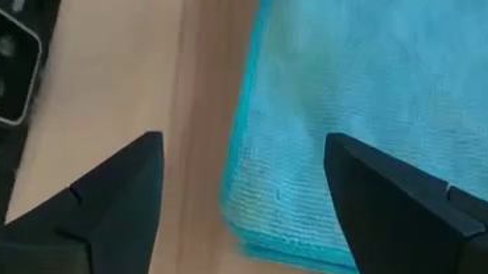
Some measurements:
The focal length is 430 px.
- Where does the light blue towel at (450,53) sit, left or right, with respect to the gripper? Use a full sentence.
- From the hand's current position, the light blue towel at (450,53) is to the right.
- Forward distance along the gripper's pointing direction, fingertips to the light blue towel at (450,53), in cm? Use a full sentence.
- The axial distance from the jaws to the light blue towel at (450,53) is 7.8 cm.
